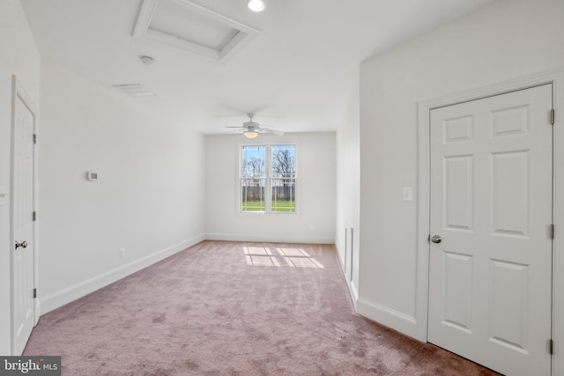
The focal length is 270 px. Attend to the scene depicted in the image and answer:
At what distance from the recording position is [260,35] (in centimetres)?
243

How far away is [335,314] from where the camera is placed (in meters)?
2.92

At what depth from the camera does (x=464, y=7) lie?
2.05 meters

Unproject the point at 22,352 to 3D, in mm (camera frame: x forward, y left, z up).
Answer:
(2168, 2082, -1322)

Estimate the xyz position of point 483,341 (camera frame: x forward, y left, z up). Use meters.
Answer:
(2.07, -1.54, -1.18)

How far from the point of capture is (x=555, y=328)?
1760 mm

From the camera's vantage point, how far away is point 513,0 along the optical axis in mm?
1914

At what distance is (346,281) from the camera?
387 centimetres

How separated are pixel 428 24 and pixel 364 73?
28.7 inches

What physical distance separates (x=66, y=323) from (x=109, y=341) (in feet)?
2.22

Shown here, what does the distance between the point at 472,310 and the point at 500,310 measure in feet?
0.62

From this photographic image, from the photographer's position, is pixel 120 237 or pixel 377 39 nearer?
pixel 377 39

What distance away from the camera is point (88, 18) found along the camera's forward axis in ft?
7.13

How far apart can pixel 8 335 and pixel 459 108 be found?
3.73 m

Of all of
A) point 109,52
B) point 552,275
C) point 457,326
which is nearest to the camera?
point 552,275

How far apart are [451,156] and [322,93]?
2157mm

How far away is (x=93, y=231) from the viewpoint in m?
3.49

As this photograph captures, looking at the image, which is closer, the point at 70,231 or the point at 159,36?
the point at 159,36

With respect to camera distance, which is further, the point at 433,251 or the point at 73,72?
the point at 73,72

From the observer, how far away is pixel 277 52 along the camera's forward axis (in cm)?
272

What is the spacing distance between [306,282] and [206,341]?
1.84m

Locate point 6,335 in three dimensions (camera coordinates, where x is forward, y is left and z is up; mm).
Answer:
(1826, 1861, -995)

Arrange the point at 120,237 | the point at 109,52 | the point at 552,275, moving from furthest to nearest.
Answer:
the point at 120,237, the point at 109,52, the point at 552,275
